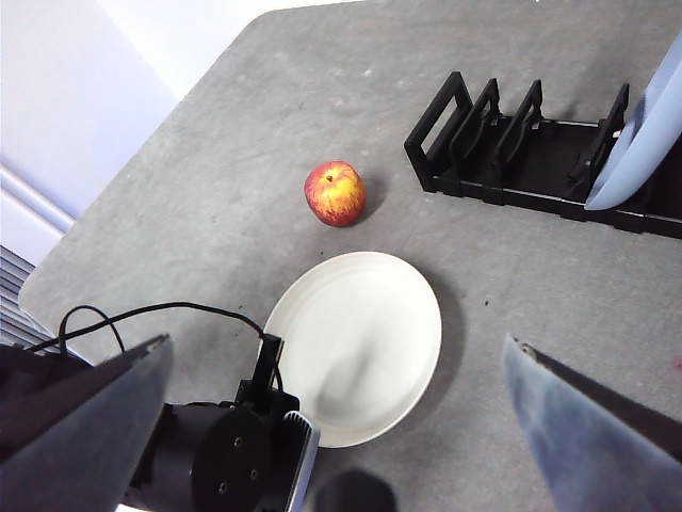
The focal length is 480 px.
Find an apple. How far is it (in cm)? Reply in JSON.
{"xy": [334, 192], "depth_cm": 55.3}
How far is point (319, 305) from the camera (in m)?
0.546
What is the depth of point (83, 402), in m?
0.089
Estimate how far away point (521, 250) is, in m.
0.479
